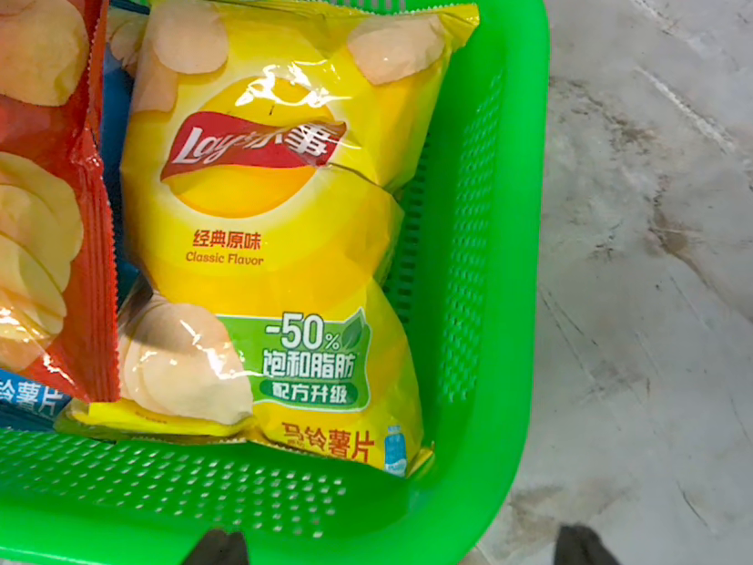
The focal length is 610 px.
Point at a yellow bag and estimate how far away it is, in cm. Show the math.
Position in the image: (282, 93)
Opposite edges: (244, 439), (302, 1)
Span in the image = √((302 - 244)² + (439 - 1)²) = 442 px
True span ≈ 18.3 cm
Depth = focal length × true span / span in the image = 610 × 18.3 / 442 = 25.3 cm
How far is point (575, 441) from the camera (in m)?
0.295
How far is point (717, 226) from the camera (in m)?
0.325
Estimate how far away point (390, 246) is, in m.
0.259
